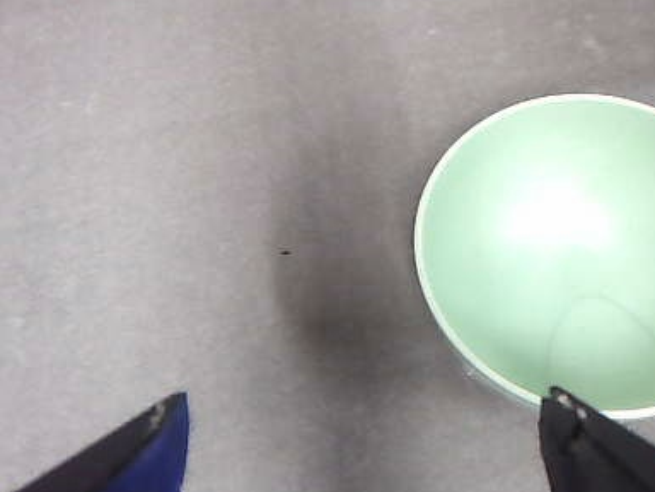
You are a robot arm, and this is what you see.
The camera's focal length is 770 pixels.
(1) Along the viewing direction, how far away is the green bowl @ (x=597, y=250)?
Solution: 392 mm, roughly.
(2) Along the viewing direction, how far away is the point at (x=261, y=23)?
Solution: 491 mm, roughly.
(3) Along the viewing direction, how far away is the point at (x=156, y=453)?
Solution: 113 mm, roughly.
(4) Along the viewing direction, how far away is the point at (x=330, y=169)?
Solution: 441 mm, roughly.
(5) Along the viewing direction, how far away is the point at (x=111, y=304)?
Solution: 419 mm, roughly.
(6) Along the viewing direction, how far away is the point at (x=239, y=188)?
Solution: 442 mm, roughly.
